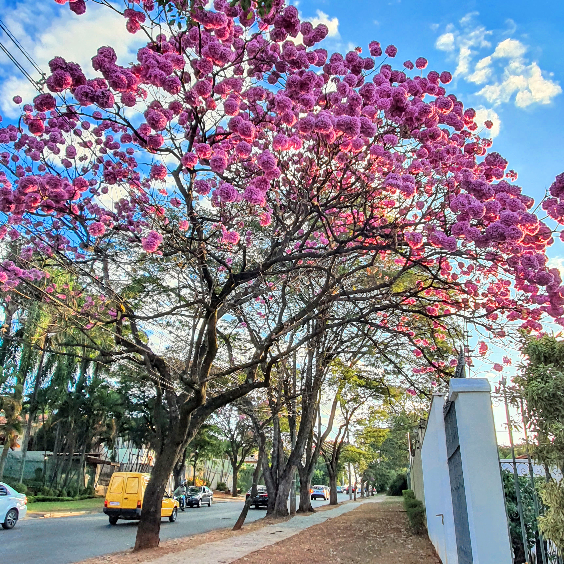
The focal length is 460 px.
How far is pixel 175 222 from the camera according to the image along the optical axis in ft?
21.2

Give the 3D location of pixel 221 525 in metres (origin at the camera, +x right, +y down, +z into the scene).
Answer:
(-1.98, 7.98, 15.16)

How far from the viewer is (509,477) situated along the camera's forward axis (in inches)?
190

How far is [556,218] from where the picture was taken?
16.8 feet

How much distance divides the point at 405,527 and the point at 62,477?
21630 millimetres

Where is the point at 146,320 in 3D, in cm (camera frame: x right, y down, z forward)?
(-261, 75, 891)

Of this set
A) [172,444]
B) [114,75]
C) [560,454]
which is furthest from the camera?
[172,444]

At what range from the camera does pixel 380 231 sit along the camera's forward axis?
600 centimetres

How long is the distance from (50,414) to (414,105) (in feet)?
87.4

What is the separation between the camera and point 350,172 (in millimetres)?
6258

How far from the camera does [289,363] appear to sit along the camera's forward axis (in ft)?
49.8

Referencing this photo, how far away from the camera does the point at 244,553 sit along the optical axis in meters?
8.41

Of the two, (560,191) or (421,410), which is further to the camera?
(421,410)

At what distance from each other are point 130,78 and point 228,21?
44.8 inches

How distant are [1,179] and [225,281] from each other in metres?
3.82

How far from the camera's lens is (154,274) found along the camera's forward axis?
9.59m

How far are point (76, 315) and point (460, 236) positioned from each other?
17.9 ft

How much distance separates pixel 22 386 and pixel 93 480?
12.1 metres

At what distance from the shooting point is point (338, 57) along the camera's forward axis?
5957 millimetres

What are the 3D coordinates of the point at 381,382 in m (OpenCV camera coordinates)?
(2.31, 2.34, 10.77)

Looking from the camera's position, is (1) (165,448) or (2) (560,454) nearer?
(2) (560,454)

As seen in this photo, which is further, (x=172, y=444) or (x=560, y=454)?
(x=172, y=444)

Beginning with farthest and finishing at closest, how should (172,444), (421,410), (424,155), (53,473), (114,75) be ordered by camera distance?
(53,473)
(421,410)
(172,444)
(424,155)
(114,75)
